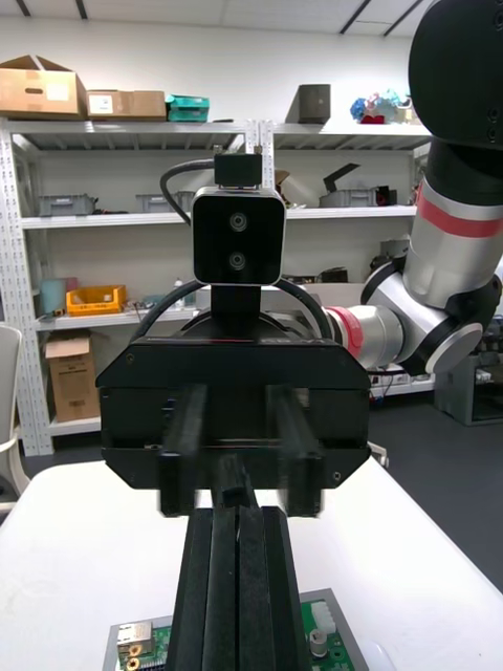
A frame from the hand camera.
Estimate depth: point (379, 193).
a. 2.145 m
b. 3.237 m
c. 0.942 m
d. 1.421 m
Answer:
b. 3.237 m
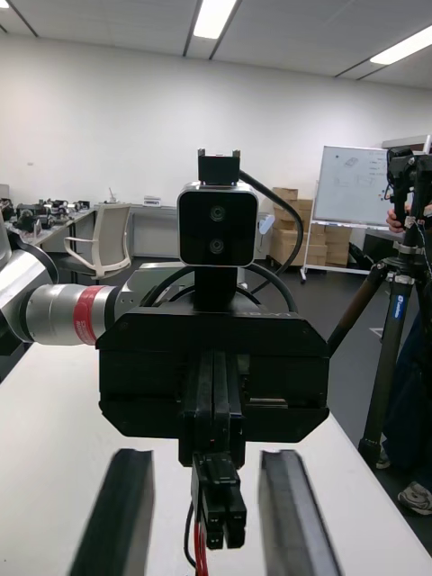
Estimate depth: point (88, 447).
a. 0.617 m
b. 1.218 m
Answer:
a. 0.617 m
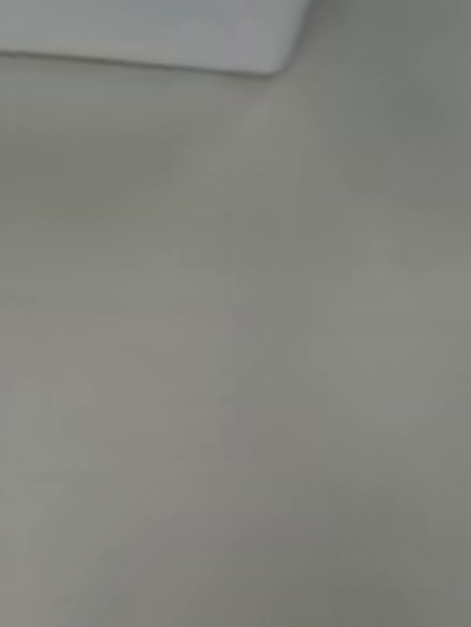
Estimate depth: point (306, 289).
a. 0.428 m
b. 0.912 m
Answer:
a. 0.428 m
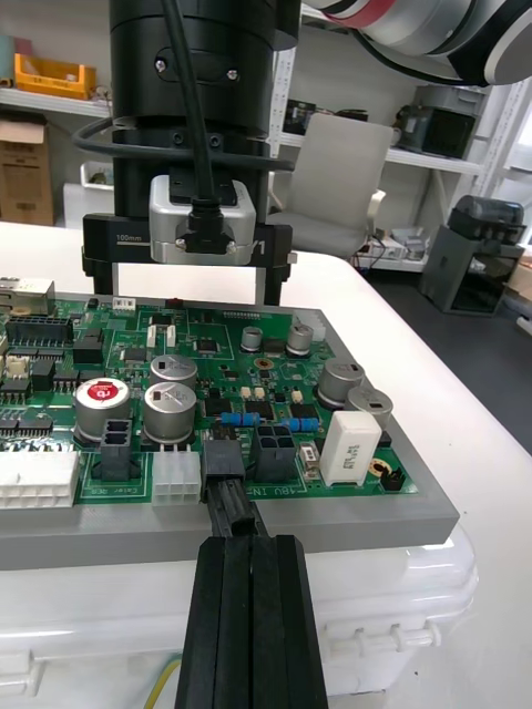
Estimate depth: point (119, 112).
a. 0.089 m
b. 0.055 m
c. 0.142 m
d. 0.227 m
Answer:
d. 0.227 m
